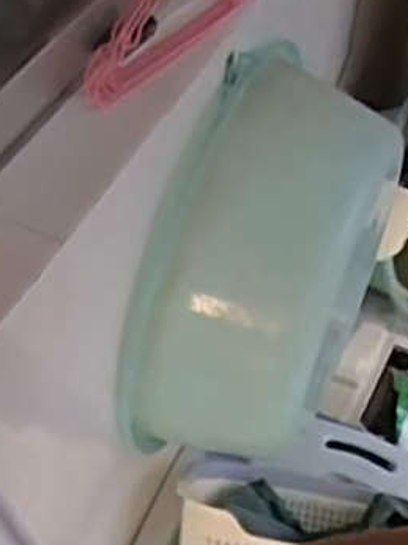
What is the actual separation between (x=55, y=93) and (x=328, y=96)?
412mm

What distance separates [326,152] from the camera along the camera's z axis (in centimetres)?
136.6

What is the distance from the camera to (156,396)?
1288mm

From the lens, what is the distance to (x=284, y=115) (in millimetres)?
1291

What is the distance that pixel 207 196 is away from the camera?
1.34 meters

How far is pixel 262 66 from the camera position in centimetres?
121.6

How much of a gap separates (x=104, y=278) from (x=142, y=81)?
359 mm

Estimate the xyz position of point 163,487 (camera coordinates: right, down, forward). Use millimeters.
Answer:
(-60, 303, 1494)

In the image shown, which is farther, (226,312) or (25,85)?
(226,312)

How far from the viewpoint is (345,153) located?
139.1 cm

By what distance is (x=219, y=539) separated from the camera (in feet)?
4.49

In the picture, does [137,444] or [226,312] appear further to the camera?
[137,444]

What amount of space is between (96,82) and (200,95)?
0.18 metres

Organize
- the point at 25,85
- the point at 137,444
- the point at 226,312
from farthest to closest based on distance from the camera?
the point at 137,444 → the point at 226,312 → the point at 25,85

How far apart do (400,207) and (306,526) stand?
50.8cm

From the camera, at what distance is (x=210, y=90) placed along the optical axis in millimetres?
1217

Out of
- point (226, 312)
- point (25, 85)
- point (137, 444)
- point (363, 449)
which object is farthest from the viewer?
point (363, 449)

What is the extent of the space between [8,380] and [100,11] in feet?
1.79

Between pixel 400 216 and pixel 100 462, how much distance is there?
2.018 feet

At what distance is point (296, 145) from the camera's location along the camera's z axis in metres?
1.33

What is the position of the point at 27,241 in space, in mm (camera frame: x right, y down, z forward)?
(-158, -27, 899)

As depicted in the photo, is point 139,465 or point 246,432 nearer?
point 246,432

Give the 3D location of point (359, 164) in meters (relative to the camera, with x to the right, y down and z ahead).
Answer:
(0.221, -0.154, 1.434)
